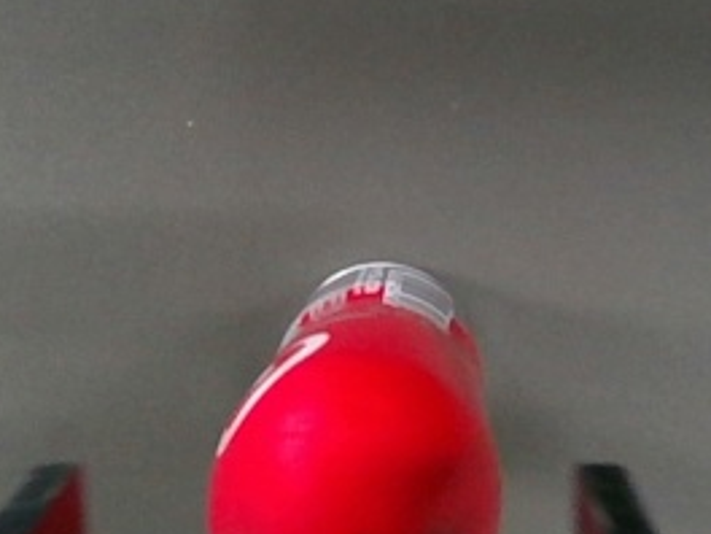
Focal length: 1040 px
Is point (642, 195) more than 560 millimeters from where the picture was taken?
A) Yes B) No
B
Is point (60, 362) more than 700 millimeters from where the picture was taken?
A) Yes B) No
B
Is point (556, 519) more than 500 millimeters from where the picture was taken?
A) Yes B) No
B
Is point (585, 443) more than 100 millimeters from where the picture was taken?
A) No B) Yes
B
